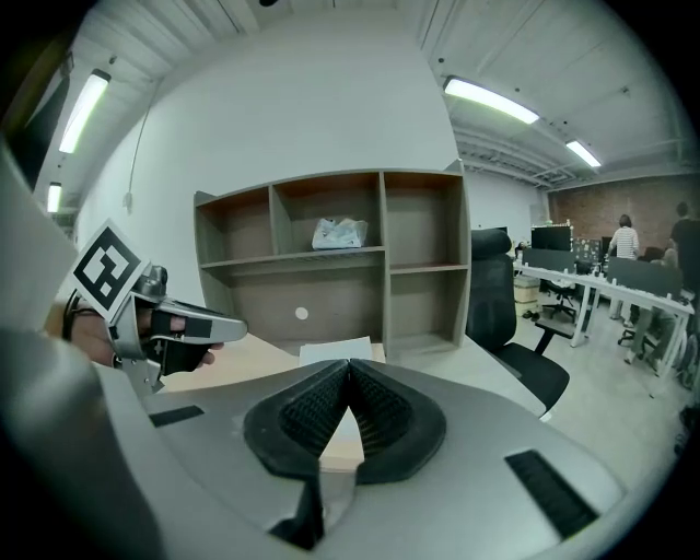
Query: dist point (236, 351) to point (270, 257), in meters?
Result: Roughly 0.303 m.
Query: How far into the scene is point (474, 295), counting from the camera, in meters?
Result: Somewhere near 0.765 m.
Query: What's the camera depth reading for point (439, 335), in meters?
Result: Its depth is about 0.571 m.
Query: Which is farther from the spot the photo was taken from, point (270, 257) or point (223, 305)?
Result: Probably point (223, 305).
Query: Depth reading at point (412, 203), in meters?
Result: Around 0.525 m.
